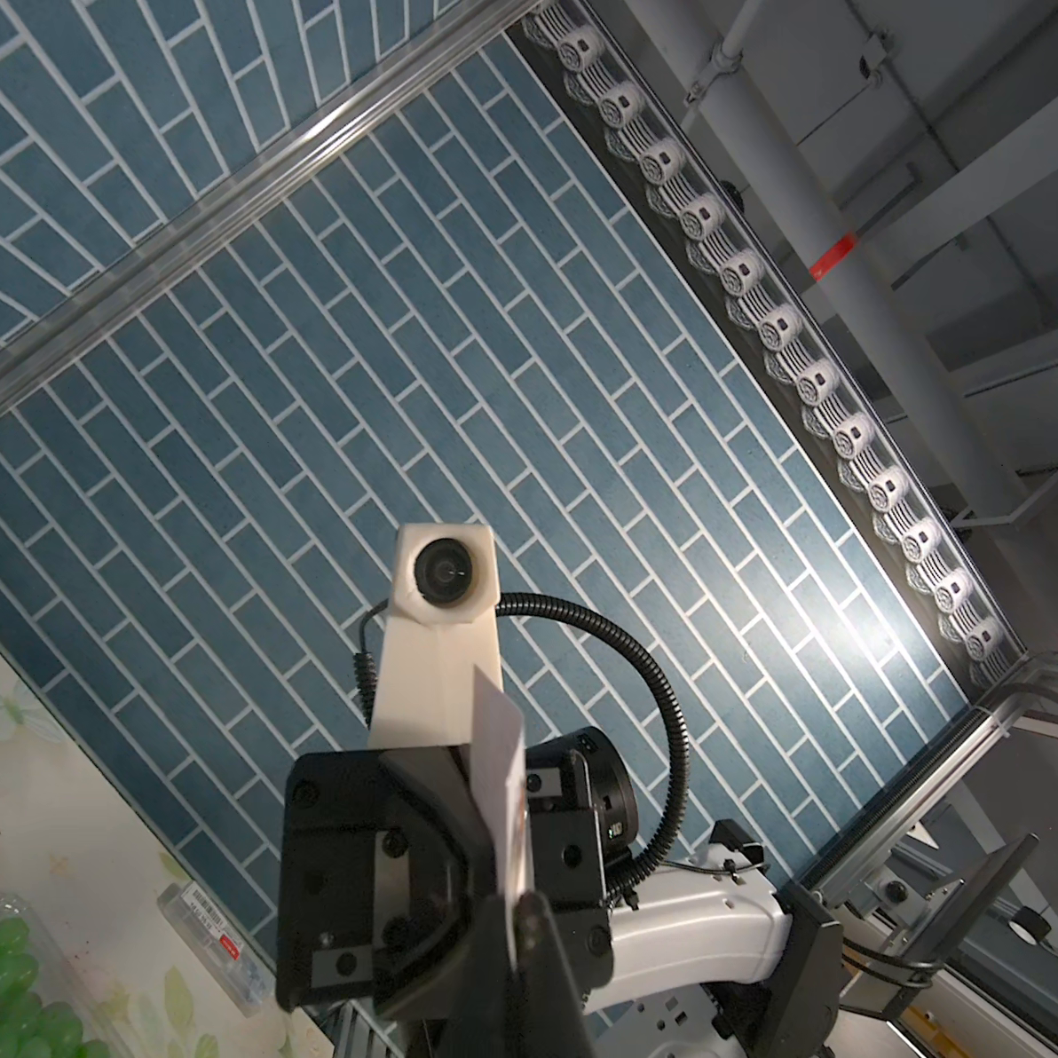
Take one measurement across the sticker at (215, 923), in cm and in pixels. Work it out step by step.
Real size ≈ 7.9 cm
Edge pixels: (187, 886), (239, 956)
Apparent size = sqrt((239 - 187)^2 + (956 - 886)^2) = 87 px
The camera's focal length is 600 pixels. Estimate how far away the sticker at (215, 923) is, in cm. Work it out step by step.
Depth = focal length * real size / apparent size = 600 * 7.9 / 87 = 54.5 cm
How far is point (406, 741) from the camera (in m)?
0.187
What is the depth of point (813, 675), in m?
0.709
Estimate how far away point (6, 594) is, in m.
0.605
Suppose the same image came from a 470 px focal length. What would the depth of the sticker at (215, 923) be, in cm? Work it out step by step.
Depth = focal length * real size / apparent size = 470 * 7.9 / 87 = 42.7 cm
